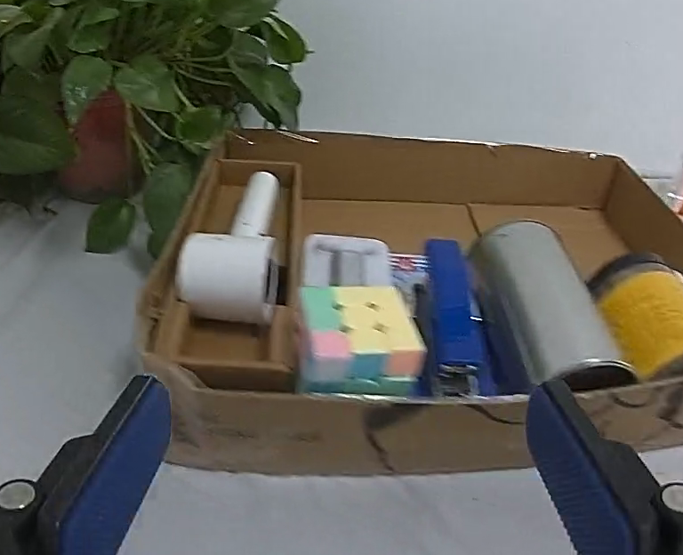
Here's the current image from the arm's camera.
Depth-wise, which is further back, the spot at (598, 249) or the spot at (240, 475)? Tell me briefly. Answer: The spot at (598, 249) lies farther out.
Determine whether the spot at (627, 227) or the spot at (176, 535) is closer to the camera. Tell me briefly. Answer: Looks like the spot at (176, 535).
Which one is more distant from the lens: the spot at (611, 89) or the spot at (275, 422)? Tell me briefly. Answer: The spot at (611, 89) is more distant.
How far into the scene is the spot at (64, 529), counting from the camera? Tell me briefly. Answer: It's about 65 mm away.
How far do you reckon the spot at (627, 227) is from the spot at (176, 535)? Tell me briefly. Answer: Around 549 mm.
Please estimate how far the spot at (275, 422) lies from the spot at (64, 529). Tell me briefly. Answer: They're about 249 mm apart.
